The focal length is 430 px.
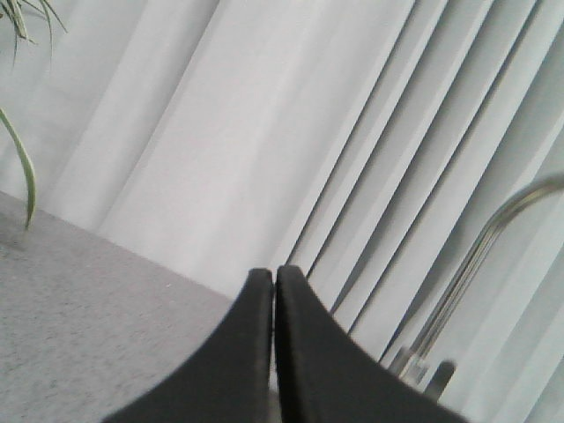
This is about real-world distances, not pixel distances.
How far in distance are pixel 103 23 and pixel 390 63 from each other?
0.419 m

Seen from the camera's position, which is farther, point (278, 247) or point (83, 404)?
point (278, 247)

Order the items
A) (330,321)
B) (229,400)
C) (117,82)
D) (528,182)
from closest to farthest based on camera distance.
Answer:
1. (229,400)
2. (330,321)
3. (117,82)
4. (528,182)

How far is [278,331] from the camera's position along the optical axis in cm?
10.2

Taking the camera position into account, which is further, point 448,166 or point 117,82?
point 448,166

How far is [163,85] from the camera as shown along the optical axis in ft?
1.973

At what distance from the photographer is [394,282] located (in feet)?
2.419

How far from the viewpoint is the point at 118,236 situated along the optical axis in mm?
627

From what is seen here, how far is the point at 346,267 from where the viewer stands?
71.5 centimetres

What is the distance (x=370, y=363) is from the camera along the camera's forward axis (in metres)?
0.073

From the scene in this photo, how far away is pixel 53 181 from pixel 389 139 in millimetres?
501

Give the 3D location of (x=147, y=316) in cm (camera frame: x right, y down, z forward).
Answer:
(-13.2, 12.9, 46.7)

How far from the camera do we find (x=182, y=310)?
1.719 ft

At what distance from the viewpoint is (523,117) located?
2.418ft

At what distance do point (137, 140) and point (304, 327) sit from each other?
56.8cm

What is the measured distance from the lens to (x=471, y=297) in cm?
79.0

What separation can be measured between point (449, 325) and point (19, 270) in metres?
0.691

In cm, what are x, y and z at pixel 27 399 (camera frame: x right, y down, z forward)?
(-15.7, 13.1, 28.4)

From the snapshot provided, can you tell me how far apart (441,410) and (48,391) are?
0.314m

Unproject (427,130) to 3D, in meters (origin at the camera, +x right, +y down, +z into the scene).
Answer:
(0.254, -0.106, 0.704)

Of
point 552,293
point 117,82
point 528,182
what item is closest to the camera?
point 117,82

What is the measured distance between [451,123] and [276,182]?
0.989ft
